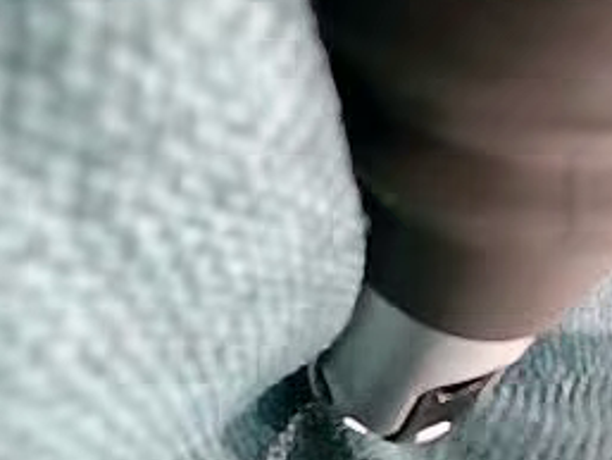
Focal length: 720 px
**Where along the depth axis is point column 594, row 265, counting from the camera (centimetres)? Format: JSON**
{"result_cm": 7.6}

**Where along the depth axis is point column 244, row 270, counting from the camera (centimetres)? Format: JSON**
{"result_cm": 6.6}

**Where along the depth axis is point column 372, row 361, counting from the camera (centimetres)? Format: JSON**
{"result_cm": 8.0}

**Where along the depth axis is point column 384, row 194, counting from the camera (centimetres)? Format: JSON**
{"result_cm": 7.1}

